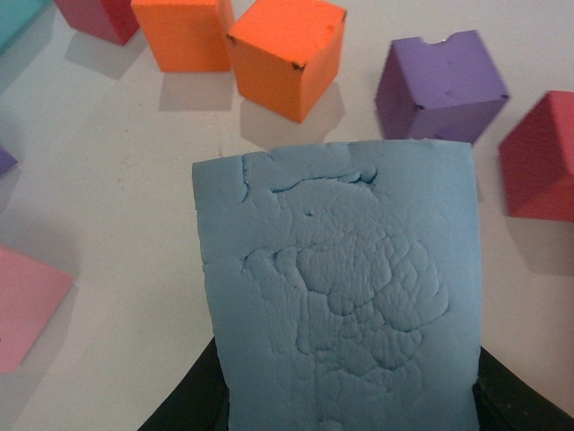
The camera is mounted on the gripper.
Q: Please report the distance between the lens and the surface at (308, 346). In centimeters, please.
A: 6.7 cm
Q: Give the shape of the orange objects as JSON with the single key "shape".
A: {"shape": "cube"}
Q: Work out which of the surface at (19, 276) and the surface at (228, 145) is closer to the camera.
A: the surface at (19, 276)
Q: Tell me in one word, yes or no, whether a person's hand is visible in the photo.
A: No
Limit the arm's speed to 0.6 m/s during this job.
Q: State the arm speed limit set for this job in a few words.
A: 0.6 m/s
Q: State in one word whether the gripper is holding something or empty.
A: Holding
